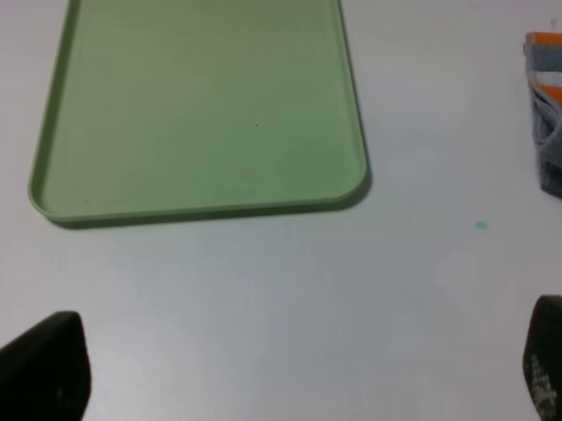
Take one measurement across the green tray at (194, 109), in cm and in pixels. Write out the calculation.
Physical size ≈ 27.4 cm
Edges: (46, 112), (357, 112)
Size in pixels = 357 - 46 = 311 px
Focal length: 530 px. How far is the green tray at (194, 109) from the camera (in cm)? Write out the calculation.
Distance = focal length * physical size / size in pixels = 530 * 27.4 / 311 = 46.7 cm
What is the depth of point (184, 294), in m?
0.388
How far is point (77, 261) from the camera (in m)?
0.405
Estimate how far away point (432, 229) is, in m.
0.408
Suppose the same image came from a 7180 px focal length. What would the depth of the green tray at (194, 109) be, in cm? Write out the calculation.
Distance = focal length * physical size / size in pixels = 7180 * 27.4 / 311 = 632.6 cm
